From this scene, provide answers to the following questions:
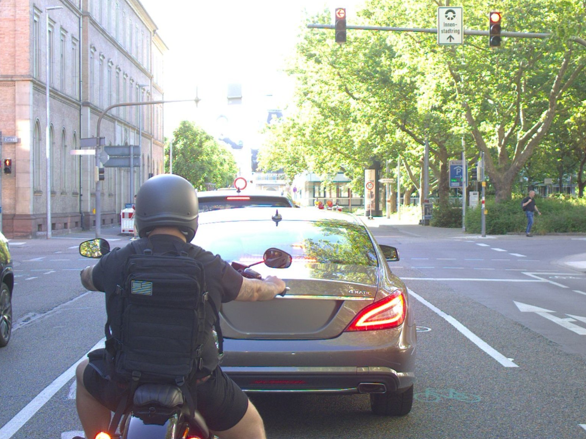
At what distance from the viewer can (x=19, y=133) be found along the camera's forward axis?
158ft

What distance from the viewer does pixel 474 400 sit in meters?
9.91

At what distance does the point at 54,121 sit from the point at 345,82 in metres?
28.0

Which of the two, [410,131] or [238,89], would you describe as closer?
[238,89]

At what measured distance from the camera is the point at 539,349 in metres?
13.2

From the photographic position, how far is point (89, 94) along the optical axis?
59960mm

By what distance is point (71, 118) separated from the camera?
181 ft

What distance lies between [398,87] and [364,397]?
63581mm

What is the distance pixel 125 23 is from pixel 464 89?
22270 millimetres

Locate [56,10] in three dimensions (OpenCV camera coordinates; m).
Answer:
(-9.36, -8.24, 51.30)

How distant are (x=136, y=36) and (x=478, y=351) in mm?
65195

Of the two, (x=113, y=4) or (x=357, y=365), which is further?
(x=113, y=4)

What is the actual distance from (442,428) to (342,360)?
1.18 m

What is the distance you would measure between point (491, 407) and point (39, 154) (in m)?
40.4

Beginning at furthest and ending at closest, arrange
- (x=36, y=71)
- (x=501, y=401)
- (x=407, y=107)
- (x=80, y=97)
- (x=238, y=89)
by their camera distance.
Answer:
(x=407, y=107), (x=80, y=97), (x=238, y=89), (x=36, y=71), (x=501, y=401)

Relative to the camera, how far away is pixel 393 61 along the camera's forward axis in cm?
6983

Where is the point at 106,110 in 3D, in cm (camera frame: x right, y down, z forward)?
(-907, -525, 6301)

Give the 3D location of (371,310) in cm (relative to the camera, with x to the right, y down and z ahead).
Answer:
(48, 56, 799)

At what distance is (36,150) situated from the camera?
48.2m

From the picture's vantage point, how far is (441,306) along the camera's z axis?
18.4m

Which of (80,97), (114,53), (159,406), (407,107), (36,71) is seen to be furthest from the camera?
(407,107)

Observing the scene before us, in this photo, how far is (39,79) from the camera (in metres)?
48.1

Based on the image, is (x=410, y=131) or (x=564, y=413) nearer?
(x=564, y=413)
